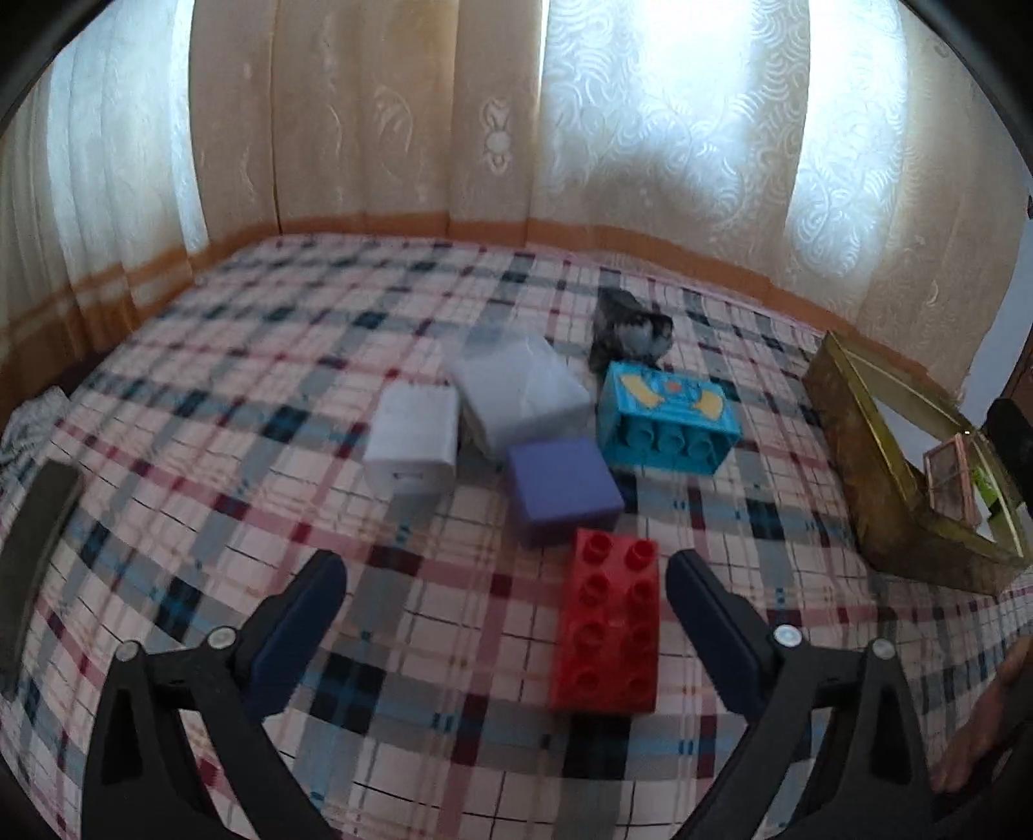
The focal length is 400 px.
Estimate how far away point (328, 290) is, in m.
0.290
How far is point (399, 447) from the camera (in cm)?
15.2
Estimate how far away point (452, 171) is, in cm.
33.0
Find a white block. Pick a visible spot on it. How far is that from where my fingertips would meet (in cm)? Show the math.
Where the fingertips would meet: pixel (504, 545), depth ≈ 13.1 cm
White block: pixel (414, 430), depth ≈ 16.0 cm
Ahead = object depth − fingertip depth = 16.0 − 13.1 = 2.9 cm
Right of the fingertips ≈ -3.7 cm
Down from the fingertips ≈ -4.0 cm
Total distance = √(ahead² + right² + down²) = √(2.9² + (-3.7)² + (-4.0)²) = 6.2 cm
